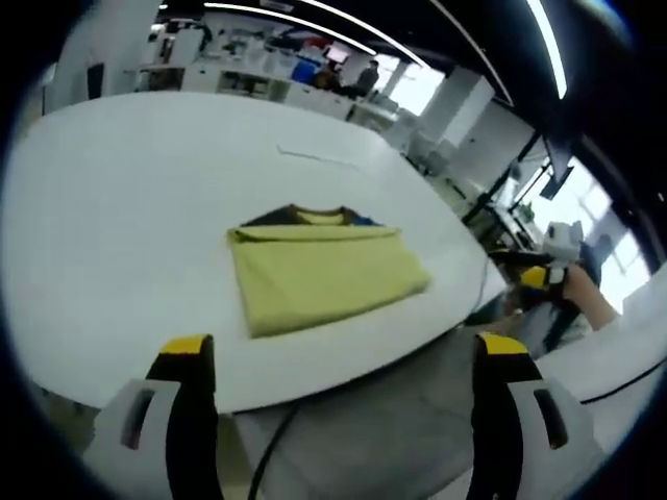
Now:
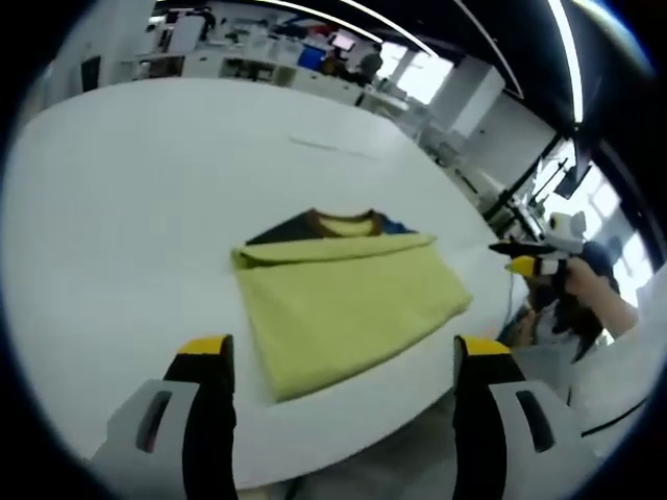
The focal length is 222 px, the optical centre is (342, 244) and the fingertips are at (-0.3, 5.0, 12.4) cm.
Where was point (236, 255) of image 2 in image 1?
[231, 232]
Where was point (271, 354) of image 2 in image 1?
[252, 300]
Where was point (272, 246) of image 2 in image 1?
[260, 228]
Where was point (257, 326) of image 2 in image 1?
[244, 283]
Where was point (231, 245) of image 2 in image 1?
[227, 227]
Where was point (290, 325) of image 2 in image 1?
[268, 282]
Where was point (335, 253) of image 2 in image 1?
[308, 236]
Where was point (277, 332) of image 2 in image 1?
[258, 286]
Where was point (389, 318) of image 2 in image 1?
[350, 285]
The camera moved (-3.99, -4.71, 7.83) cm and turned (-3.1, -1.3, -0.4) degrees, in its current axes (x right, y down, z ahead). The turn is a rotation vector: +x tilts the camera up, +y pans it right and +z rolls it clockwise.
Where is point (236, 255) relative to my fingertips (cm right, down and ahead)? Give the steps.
Match in image 1: (231, 232)
Lens distortion: small
With the camera's turn undone = (231, 232) rotated by (3.1, 1.3, 0.4) degrees = (237, 219)
Disparity in y = 219 − 255 = -36 px
Pixels from centre = 219 − 244 = -25 px
Depth = (focal length × move down − pixels from centre × move ahead) ÷ disparity = (222 × (-4.71) − (-25) × 7.83) ÷ (-36) = (-1045.62 − (-195.75)) ÷ (-36) = -849.87 ÷ (-36) = 23.6 cm
Right of the camera ≈ -12.3 cm
Down from the camera ≈ 1.2 cm
Offset = (right, down, depth) − fingertips = (-12.3, 1.2, 23.6) − (-0.3, 5.0, 12.4) = (-12.0, -3.8, 11.2) cm
Between the fingers? no
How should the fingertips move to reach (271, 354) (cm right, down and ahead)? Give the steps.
Match in image 1: (252, 300)
Lens distortion: too large to triangulate
Depth by eye ≈ 17.6 cm
Right of the camera ≈ -6.4 cm
Down from the camera ≈ 10.0 cm
Offset = (right, down, depth) − fingertips = (-6.4, 10.0, 17.6) − (-0.3, 5.0, 12.4) = (-6.1, 5.0, 5.2) cm
Between the fingers? no
